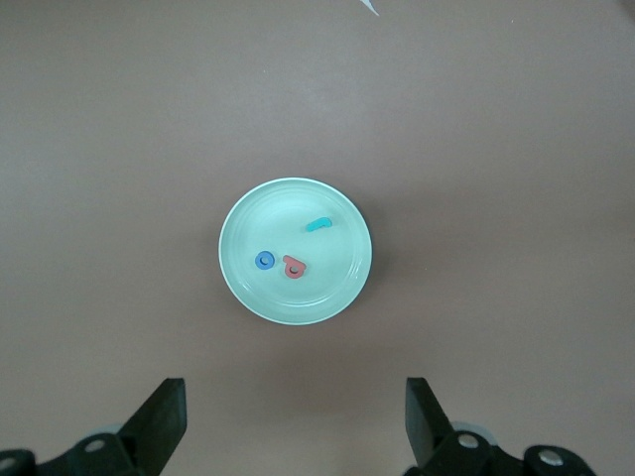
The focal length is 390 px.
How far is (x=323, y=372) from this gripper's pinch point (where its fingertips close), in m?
0.426

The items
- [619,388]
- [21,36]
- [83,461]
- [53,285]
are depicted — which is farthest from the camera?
[619,388]

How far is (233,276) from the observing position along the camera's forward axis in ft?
1.681

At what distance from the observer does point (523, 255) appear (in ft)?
1.719

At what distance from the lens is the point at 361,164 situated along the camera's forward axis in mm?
495

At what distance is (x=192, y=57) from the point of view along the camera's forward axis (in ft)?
1.524

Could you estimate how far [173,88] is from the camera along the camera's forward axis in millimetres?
473

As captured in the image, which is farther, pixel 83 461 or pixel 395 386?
pixel 395 386

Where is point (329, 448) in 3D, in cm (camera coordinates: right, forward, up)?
(1.5, 60.3, -32.6)

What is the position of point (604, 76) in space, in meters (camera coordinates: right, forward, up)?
(0.349, 0.468, 0.203)

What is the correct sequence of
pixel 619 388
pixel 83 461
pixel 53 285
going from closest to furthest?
pixel 83 461, pixel 53 285, pixel 619 388

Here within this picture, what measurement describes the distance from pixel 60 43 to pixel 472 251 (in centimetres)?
58.4

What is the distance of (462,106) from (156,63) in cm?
38.2

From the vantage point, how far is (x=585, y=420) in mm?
589

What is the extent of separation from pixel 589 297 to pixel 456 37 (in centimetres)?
39.9

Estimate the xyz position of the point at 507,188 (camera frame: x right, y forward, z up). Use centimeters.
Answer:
(24.5, 50.2, 7.0)

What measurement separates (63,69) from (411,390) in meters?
0.549

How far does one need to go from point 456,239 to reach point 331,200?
17.8cm

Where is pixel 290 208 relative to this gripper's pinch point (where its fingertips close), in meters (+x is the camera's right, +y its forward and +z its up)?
(-0.029, 0.340, 0.106)

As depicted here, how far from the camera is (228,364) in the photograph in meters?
0.567

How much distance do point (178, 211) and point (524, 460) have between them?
19.20 inches

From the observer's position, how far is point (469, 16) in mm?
452

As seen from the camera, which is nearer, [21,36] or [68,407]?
[21,36]

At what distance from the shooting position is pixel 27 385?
0.577 meters

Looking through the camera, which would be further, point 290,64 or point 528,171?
point 528,171

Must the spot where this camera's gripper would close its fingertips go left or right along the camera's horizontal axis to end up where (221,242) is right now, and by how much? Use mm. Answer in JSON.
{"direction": "left", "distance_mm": 117}

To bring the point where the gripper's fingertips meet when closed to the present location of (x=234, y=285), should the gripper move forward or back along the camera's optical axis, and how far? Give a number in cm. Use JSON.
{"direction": "forward", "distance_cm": 34.8}
